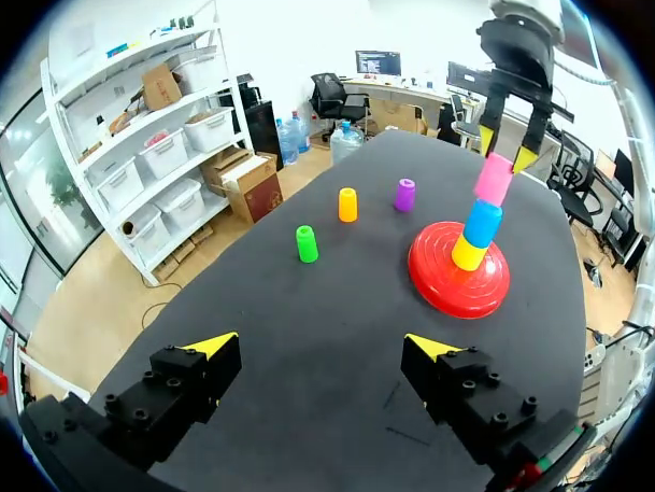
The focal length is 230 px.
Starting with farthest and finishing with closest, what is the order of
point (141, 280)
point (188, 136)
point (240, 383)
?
point (141, 280) → point (188, 136) → point (240, 383)

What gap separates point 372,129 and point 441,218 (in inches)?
89.46

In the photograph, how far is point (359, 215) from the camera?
42.0 centimetres

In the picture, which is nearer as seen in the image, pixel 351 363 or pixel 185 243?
pixel 351 363

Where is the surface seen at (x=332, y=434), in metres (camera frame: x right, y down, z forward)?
(0.004, 0.196, 0.176)

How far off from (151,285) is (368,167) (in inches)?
66.65

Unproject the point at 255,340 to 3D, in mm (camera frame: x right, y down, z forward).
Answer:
(-93, 120, 262)

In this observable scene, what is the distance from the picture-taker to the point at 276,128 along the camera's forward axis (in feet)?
6.269

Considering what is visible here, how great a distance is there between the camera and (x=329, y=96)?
214.0cm

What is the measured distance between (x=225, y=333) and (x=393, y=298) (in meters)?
0.234

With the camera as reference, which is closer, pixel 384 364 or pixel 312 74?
pixel 384 364

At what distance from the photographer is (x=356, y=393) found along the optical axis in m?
0.208

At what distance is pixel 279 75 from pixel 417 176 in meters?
2.249

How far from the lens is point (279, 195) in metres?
1.635

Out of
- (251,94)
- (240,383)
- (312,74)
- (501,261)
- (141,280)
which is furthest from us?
(312,74)

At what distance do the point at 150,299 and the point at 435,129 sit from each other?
325.0cm

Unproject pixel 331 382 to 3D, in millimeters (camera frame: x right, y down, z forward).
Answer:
(4, 152, 220)

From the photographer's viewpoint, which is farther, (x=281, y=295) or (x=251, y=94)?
(x=251, y=94)

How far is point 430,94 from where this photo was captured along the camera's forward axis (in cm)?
166.9

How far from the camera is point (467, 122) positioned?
4.749 feet

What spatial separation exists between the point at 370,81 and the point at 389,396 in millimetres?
2870

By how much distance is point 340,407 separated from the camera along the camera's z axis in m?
0.198

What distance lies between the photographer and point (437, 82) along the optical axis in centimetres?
177.8
